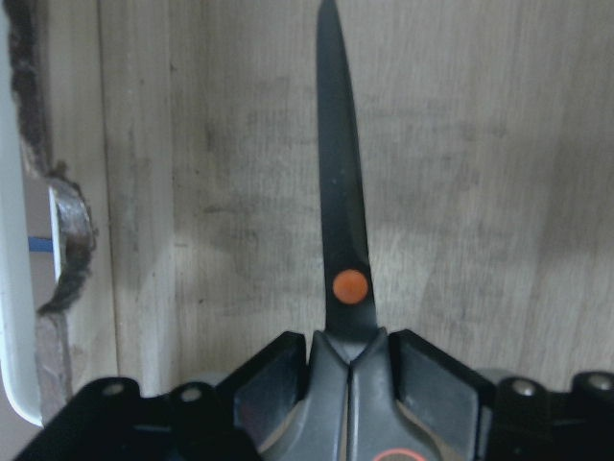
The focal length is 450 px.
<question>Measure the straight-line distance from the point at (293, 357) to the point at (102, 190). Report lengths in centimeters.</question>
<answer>8.3</answer>
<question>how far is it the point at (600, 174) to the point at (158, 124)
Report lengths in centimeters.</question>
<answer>17.8</answer>
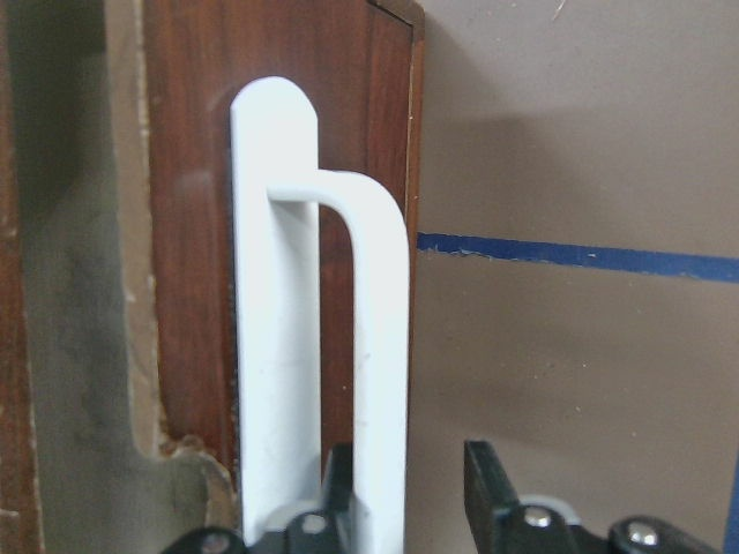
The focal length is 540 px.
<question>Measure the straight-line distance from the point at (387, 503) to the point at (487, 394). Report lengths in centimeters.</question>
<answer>16.0</answer>
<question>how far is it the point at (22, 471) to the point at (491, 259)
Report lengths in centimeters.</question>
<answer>20.9</answer>
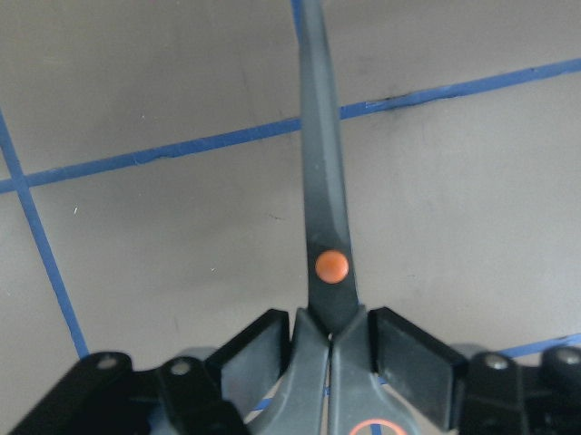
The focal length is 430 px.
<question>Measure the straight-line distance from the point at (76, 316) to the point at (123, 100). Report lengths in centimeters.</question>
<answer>18.0</answer>
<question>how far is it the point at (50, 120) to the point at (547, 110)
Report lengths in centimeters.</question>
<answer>37.5</answer>
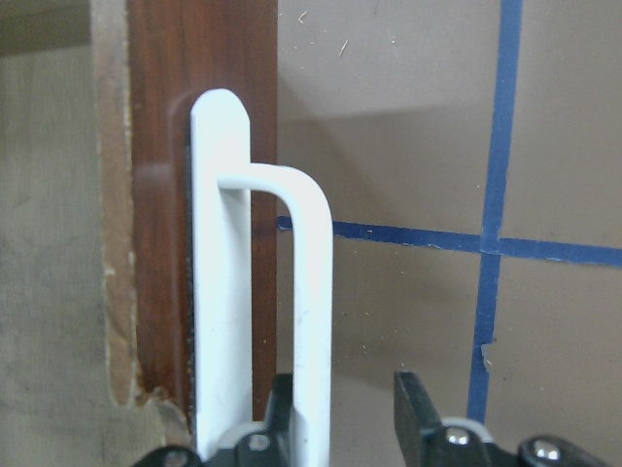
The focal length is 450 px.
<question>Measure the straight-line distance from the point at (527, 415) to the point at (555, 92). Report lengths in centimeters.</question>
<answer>16.9</answer>
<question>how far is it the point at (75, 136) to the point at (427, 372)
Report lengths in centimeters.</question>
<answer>22.7</answer>
